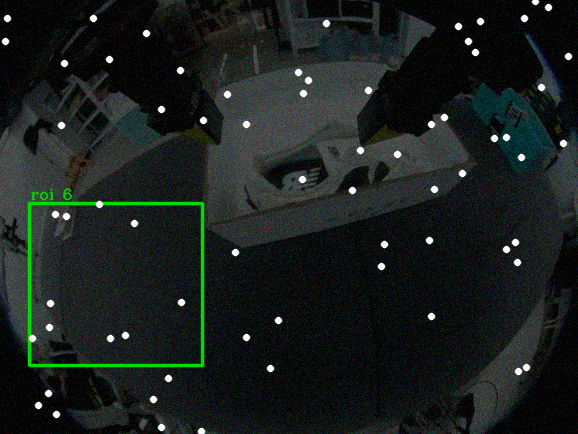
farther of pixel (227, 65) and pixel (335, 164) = Pixel (227, 65)
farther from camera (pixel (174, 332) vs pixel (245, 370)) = Pixel (174, 332)
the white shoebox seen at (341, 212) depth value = 22 cm
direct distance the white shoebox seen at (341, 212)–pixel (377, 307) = 15 cm
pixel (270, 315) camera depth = 24 cm
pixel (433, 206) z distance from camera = 26 cm
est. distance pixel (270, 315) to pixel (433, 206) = 31 cm
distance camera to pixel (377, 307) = 22 cm
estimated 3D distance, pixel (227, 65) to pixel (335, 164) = 302 cm
